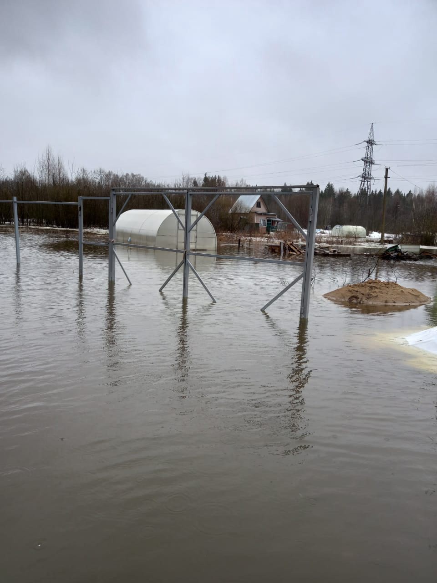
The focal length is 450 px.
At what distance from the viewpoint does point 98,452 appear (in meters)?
3.46

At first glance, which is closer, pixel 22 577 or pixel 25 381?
pixel 22 577

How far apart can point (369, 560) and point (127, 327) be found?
5.43 meters

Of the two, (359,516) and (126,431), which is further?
(126,431)

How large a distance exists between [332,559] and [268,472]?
870 mm

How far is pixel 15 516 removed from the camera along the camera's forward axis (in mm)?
2695

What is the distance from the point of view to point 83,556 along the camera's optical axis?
2428mm

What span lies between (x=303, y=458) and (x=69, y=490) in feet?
5.79

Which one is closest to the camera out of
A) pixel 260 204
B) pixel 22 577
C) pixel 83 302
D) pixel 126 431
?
pixel 22 577

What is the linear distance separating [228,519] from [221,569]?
1.30ft

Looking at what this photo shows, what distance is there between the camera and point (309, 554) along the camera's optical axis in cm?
254

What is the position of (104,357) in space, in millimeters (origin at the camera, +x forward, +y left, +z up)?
(5746, 1466, -846)

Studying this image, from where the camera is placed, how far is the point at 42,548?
8.07 ft

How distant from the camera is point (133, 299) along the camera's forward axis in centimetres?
979

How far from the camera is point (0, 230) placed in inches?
1312

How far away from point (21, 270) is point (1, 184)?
39894 mm

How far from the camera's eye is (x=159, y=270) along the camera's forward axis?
15.5 meters

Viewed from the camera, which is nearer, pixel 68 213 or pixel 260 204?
pixel 68 213

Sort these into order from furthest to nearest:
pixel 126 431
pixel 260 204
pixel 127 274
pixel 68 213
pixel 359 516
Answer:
pixel 260 204
pixel 68 213
pixel 127 274
pixel 126 431
pixel 359 516

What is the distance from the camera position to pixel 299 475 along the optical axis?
10.8 feet

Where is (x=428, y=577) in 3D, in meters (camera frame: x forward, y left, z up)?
(2.42, -1.13, -1.55)

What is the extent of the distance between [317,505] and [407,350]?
14.8 ft

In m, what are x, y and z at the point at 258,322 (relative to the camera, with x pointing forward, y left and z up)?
(8.33, -0.75, -0.57)
